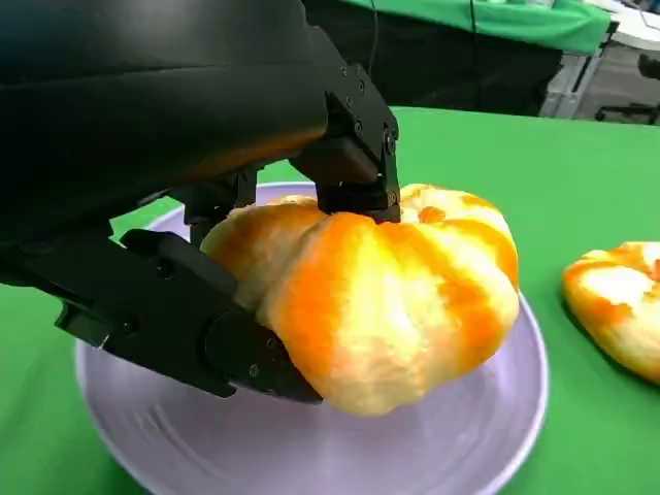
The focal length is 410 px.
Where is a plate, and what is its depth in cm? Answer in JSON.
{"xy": [433, 455], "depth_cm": 15.0}
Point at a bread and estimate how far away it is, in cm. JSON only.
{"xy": [397, 299], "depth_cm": 10.7}
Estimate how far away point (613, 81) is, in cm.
283.8
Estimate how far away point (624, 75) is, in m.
2.794
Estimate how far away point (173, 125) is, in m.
0.061
